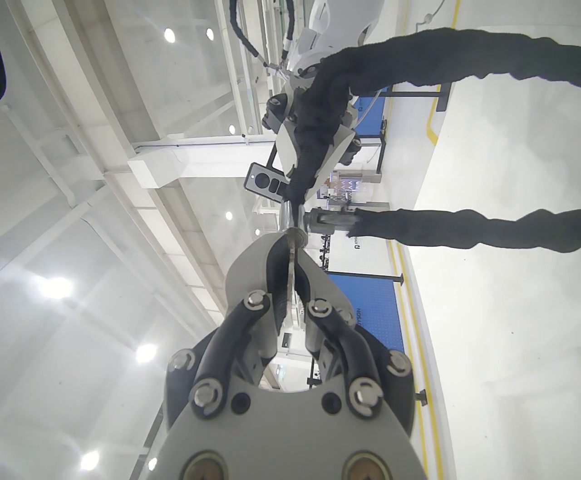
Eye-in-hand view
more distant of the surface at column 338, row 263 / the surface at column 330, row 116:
the surface at column 338, row 263
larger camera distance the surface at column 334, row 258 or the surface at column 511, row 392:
the surface at column 334, row 258
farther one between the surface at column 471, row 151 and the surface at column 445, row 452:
the surface at column 445, row 452
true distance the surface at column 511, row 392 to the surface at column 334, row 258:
3232 mm
